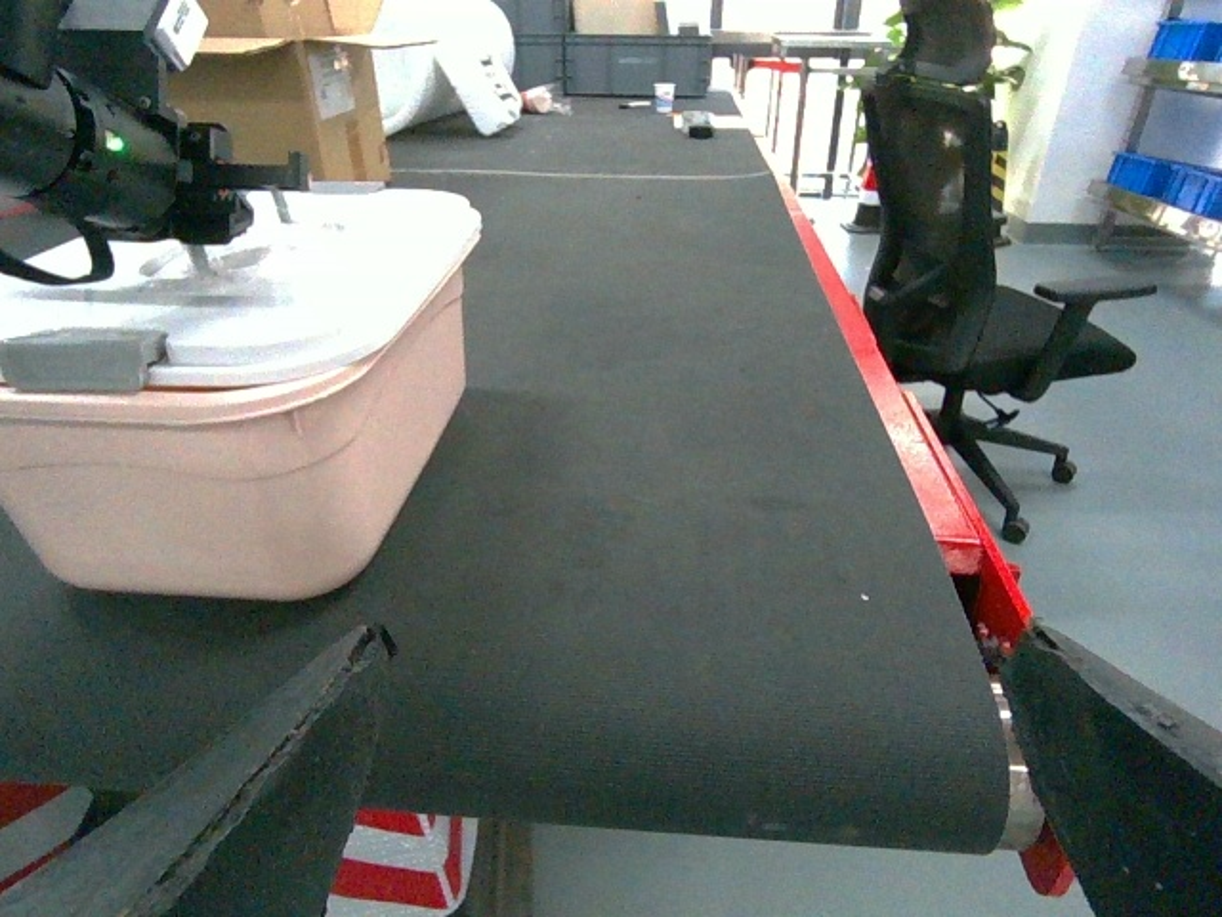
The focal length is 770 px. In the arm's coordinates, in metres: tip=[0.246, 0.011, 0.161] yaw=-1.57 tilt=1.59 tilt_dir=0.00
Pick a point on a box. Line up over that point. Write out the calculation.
Box: pixel (231, 480)
Going straight down, the gripper lands: below the picture
Error right in the picture ≈ -0.199 m
Error up in the picture ≈ 0.236 m
Picture right, in the arm's axes = (cos(yaw), sin(yaw)) = (cos(-1.57), sin(-1.57)) = (0.001, -1.000)
Picture up, in the arm's axes = (-sin(yaw), cos(yaw)) = (1.000, 0.001)
Move = error right × picture right + error up × picture up = -0.199 × (0.001, -1.000) + 0.236 × (1.000, 0.001) = (0.236, 0.199) m
New position = tip + move = (0.246, 0.011) + (0.236, 0.199) = (0.482, 0.210) m
Distance to move = √(0.236² + 0.199²) = 0.309 m
Lined up to begin with (within 0.02 m)? 0.309 ≥ 0.02, so no
